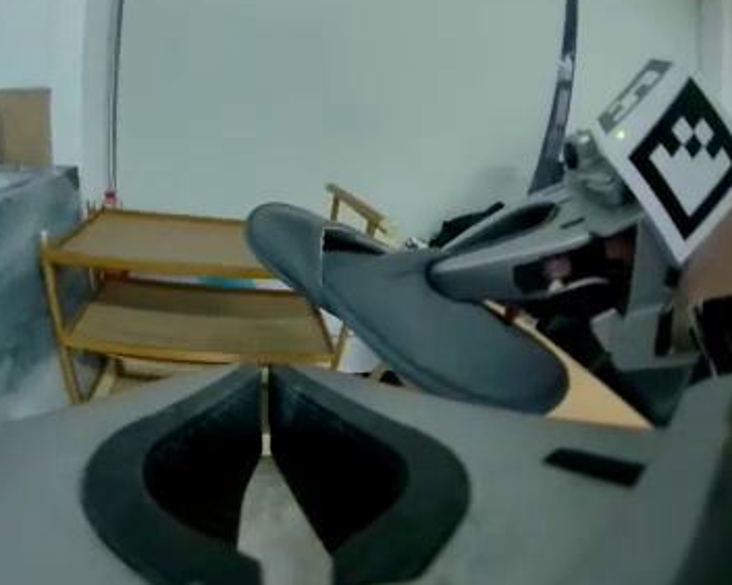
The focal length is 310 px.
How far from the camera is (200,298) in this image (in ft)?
2.724

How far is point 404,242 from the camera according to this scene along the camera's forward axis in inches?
49.82

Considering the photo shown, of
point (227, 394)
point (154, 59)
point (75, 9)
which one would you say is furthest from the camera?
point (154, 59)

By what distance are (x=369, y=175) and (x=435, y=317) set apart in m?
0.941

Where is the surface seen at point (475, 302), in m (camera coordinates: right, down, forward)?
(0.069, 0.008, 0.211)

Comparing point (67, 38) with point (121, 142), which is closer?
point (67, 38)

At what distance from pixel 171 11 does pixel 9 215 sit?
28.41 inches

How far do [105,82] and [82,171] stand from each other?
28.3 centimetres

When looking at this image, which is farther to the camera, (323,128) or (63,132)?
(323,128)

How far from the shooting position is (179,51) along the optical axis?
23.26 inches

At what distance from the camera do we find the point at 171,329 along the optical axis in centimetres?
69.8

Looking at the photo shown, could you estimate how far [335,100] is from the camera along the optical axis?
34.19 inches

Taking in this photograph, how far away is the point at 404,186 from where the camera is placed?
3.735 ft

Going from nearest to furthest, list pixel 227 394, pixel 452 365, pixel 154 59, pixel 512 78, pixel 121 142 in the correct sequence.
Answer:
1. pixel 227 394
2. pixel 452 365
3. pixel 154 59
4. pixel 121 142
5. pixel 512 78

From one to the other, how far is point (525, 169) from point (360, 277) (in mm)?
1443

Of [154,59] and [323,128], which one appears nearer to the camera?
[154,59]

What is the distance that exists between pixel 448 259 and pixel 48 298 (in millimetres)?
778

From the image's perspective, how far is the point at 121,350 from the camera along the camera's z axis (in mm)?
562

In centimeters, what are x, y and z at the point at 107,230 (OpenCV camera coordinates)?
(-59.5, -11.7, 55.6)

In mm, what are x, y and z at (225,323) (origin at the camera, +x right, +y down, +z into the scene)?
(-361, 96, 789)

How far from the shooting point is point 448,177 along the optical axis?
1200 mm

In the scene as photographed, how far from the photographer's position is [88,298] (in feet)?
2.062

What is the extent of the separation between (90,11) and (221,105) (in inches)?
17.94
